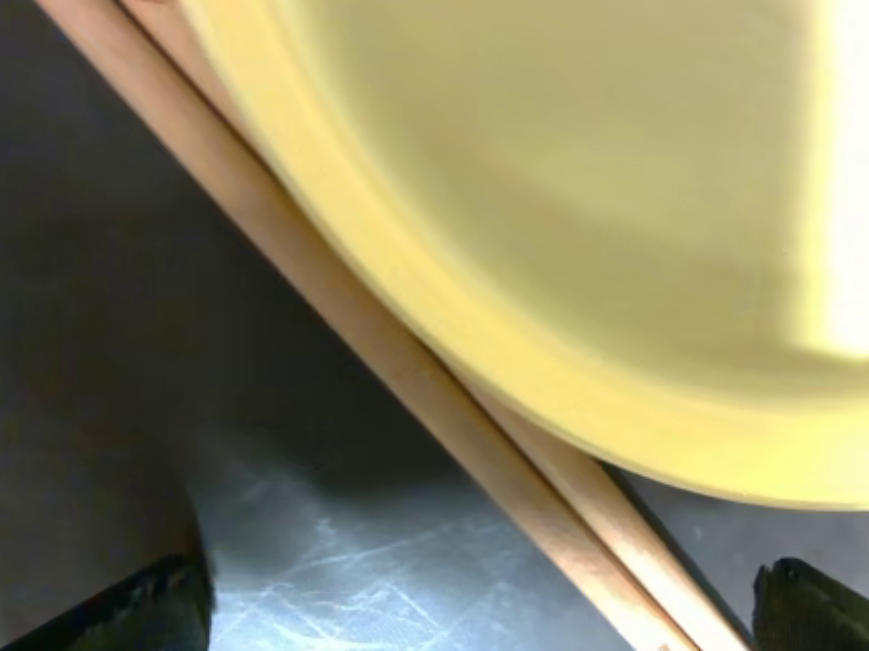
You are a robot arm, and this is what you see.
From the fingertips, how would one move along the gripper's axes to arrive at the yellow plate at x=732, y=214 (cm)?
Answer: Move the gripper 4.0 centimeters right, 4.8 centimeters up and 3.0 centimeters forward.
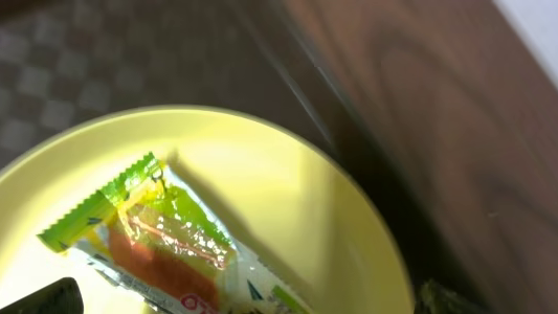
From the fingertips, how would one move along the gripper's axes to arrive at the wrapper (cm)?
Answer: Move the gripper 3.9 centimeters left, 0.1 centimeters up and 4.1 centimeters forward.
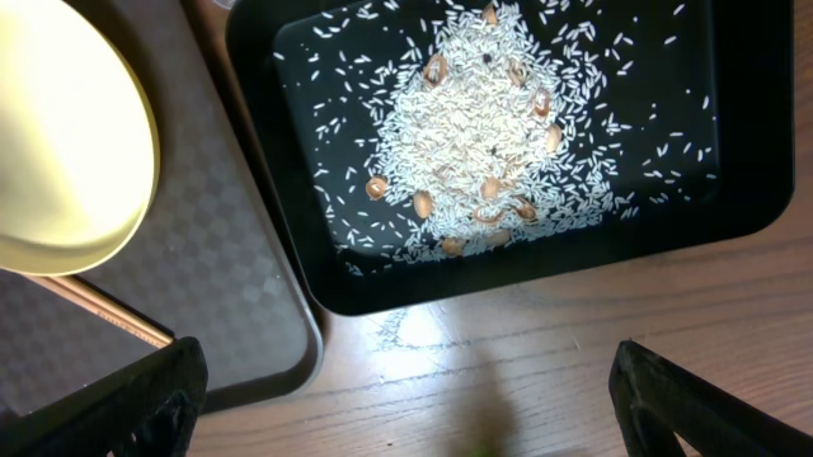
From the fingertips, how would one move along the gripper's axes to arrive at the shallow black rectangular tray at x=734, y=61 (cm)?
Answer: Move the gripper 18.1 centimeters right, 6.1 centimeters up and 17.1 centimeters forward.
